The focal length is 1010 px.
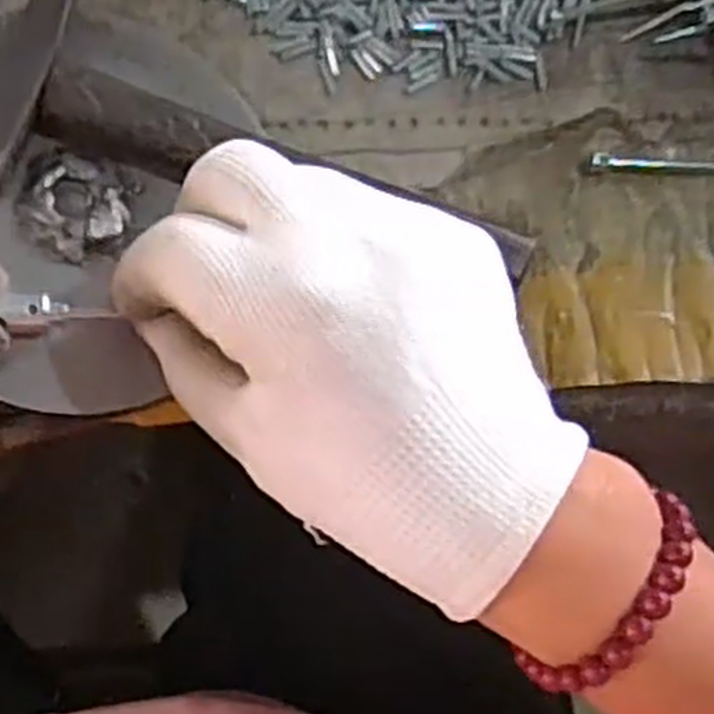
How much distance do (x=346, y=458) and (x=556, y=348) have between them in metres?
0.127

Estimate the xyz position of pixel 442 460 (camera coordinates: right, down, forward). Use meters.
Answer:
(0.020, 0.025, 0.243)

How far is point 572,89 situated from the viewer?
1.225 ft

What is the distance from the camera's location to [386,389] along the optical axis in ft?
0.776

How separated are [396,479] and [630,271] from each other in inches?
6.03

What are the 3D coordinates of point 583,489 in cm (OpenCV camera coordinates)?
(5.8, 3.4, 26.2)

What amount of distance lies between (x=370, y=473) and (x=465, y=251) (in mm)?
67

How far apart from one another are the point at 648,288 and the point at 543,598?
0.143m

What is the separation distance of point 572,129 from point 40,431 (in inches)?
8.26

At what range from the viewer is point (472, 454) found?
247 mm

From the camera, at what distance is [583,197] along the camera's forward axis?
364 millimetres

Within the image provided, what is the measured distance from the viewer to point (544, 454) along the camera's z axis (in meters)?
0.261

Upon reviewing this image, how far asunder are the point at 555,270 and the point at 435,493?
0.135 m

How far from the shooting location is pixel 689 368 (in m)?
0.358

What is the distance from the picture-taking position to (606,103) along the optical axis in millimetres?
373

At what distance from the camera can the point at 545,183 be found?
1.196 feet

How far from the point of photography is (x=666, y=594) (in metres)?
0.258

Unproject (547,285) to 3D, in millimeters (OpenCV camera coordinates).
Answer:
(63, -23, 352)
